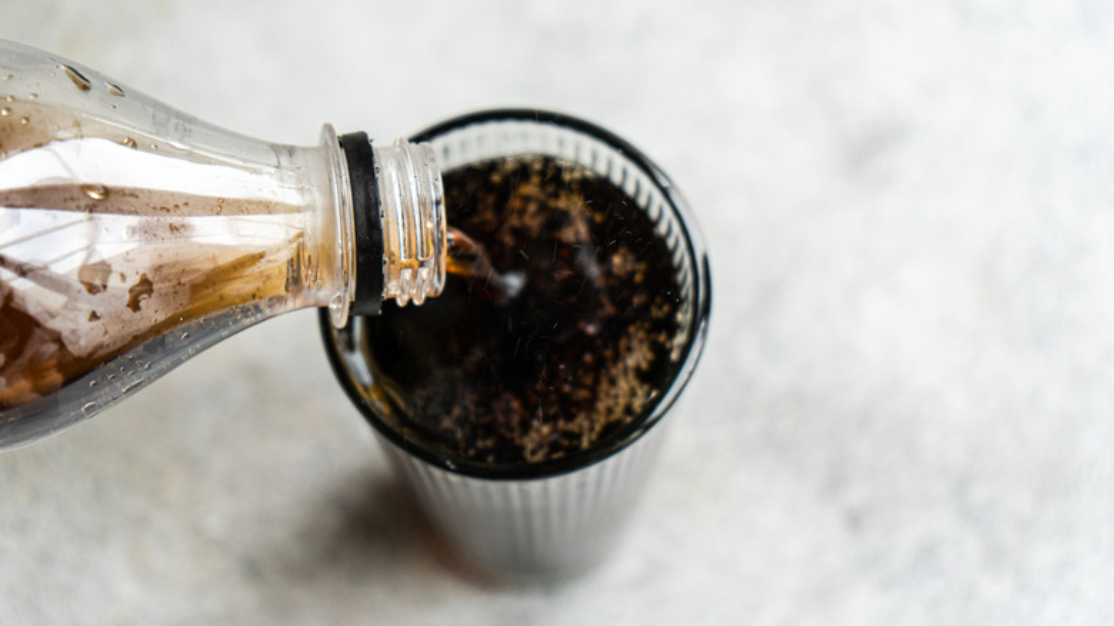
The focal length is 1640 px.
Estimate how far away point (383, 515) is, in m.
0.39
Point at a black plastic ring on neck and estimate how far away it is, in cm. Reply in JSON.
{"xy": [364, 223], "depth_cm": 27.2}
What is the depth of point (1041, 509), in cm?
39.0
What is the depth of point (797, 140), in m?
0.42
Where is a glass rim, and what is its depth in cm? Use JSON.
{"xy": [629, 429], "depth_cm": 29.7}
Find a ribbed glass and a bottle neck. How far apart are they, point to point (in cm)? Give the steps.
Ribbed glass: at (574, 483), depth ≈ 31.0 cm
Bottle neck: at (392, 223), depth ≈ 27.7 cm
Offset in the image plane ≈ 5.7 cm
Depth offset = 31.0 - 27.7 = 3.3 cm
Straight-line distance = √(offset in the image plane² + depth offset²) = √(5.7² + 3.3²) = 6.6 cm
